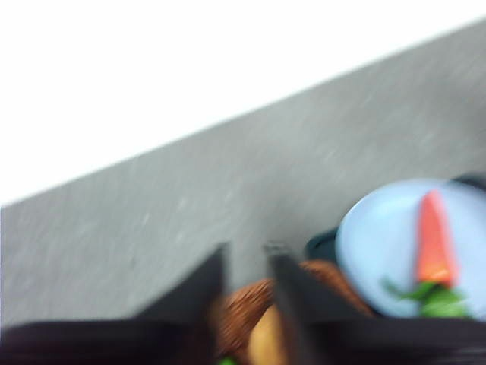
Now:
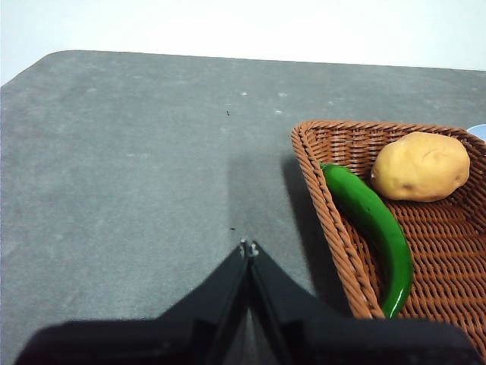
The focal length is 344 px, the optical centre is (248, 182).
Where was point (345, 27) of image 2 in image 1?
[227, 92]
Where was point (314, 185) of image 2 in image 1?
out of view
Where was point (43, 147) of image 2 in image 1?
out of view
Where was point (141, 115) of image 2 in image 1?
[55, 310]
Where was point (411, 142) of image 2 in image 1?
[267, 332]
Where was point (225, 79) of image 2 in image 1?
[128, 205]
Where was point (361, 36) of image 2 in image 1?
[245, 92]
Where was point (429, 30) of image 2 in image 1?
[308, 59]
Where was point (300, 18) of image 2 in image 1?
[179, 103]
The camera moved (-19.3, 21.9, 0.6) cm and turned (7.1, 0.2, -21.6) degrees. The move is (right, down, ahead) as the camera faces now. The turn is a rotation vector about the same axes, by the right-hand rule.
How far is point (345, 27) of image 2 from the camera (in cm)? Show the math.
Match in image 1: (227, 92)
Lens distortion: small
Without the rotation = (227, 92) rotated by (-7.1, -0.2, 21.6) degrees = (252, 134)
Parallax in y = 134 − 27 = 107 px
Pixels from centre = 134 − 182 = -48 px
Depth = (focal length × move down − pixels from centre × move ahead) ÷ parallax = (344 × 21.9 − (-48) × 0.6) ÷ 107 = (7533.6 − (-28.8)) ÷ 107 = 7562.4 ÷ 107 = 70.7 cm
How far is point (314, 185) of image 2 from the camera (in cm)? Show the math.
Match in image 1: out of view, so can't triangulate
Depth ≈ 26.1 cm
